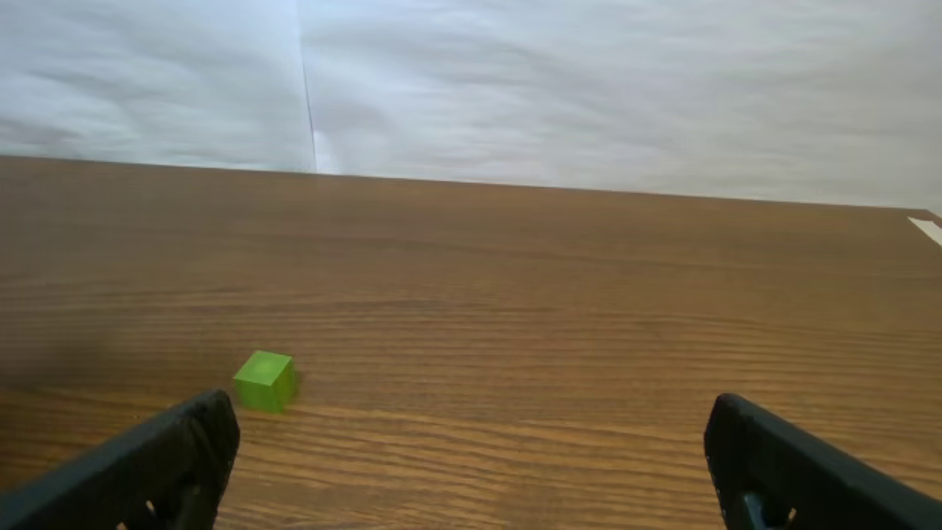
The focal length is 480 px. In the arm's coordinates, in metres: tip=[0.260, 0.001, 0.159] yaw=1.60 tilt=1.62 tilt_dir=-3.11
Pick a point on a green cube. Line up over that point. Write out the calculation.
Green cube: at (267, 383)
Going straight down, the gripper lands: below the picture
Offset right in the picture ≈ -0.130 m
Offset up in the picture ≈ 0.138 m
Picture right, in the arm's axes = (cos(yaw), sin(yaw)) = (cos(1.60), sin(1.60)) = (-0.029, 1.000)
Picture up, in the arm's axes = (-sin(yaw), cos(yaw)) = (-1.000, -0.029)
Move = offset right * picture right + offset up * picture up = -0.130 * (-0.029, 1.000) + 0.138 * (-1.000, -0.029) = (-0.134, -0.134) m
New position = tip + move = (0.260, 0.001) + (-0.134, -0.134) = (0.126, -0.133) m
Distance to move = sqrt((-0.134)^2 + (-0.134)^2) = 0.190 m
Lined up before moving (within 0.02 m)? 0.190 >= 0.02, so no
